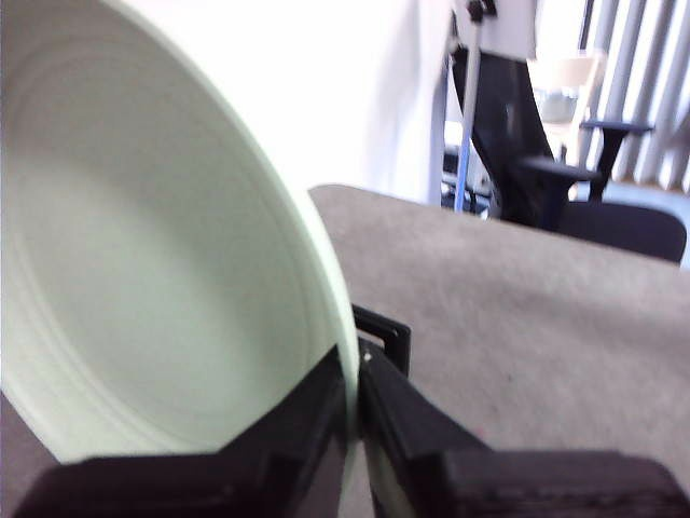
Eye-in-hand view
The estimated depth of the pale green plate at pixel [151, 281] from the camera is 0.161m.
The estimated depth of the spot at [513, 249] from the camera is 0.804m.
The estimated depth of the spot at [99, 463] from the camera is 0.057m.
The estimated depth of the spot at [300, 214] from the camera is 0.096m.
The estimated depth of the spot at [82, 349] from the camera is 0.187m.
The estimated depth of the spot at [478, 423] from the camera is 0.497m.
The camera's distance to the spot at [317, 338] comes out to 0.135m.
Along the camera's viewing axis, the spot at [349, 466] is 0.118m out.
